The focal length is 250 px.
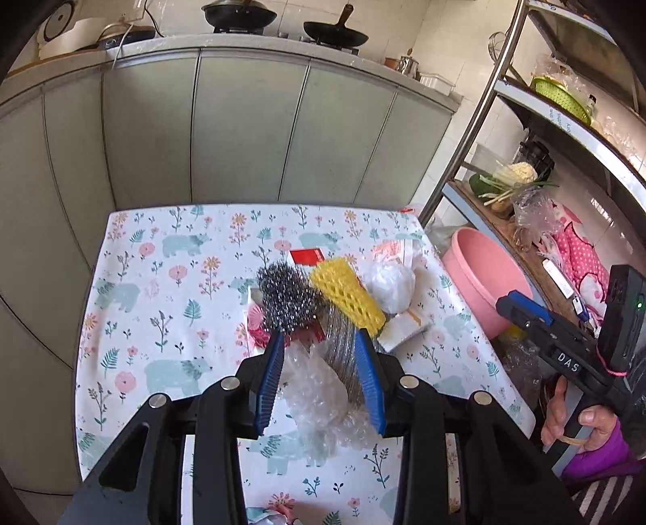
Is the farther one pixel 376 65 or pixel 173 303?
pixel 376 65

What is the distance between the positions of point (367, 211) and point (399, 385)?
1.225 feet

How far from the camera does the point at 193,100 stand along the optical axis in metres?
0.631

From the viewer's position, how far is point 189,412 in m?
0.067

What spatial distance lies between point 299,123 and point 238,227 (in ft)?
2.450

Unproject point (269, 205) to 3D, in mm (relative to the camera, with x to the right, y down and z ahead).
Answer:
(-76, -102, 352)

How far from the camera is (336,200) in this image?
4.032 ft

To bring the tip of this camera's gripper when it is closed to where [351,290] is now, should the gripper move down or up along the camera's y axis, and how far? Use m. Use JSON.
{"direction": "up", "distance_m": 0.021}

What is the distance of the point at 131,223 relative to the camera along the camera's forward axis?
0.868ft

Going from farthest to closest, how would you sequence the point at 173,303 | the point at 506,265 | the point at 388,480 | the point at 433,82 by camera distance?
the point at 433,82, the point at 506,265, the point at 173,303, the point at 388,480

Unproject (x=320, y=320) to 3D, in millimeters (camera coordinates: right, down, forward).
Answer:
(-1, 40, 222)

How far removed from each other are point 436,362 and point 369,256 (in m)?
0.176

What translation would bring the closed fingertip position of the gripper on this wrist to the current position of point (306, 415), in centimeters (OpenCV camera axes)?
(-1.1, 7.3, 3.9)

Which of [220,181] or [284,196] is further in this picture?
[284,196]

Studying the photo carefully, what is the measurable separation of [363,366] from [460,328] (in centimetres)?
28.0

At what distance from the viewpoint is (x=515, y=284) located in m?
0.426

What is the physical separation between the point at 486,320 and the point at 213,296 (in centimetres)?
40.4

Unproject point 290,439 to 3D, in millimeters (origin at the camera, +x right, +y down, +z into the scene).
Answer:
(-26, 138, 175)

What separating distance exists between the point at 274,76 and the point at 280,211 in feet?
2.279

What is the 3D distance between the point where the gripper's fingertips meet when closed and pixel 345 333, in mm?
97

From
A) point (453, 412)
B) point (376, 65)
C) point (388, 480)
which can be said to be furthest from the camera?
point (376, 65)

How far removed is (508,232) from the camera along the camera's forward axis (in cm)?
53.2

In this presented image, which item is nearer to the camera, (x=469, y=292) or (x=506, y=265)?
(x=469, y=292)

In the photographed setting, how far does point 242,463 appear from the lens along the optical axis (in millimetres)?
150

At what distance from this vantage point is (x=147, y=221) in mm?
275

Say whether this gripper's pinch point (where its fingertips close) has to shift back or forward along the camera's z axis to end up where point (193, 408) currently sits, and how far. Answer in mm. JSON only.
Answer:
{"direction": "back", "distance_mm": 62}

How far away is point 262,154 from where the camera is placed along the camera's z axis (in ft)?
2.977
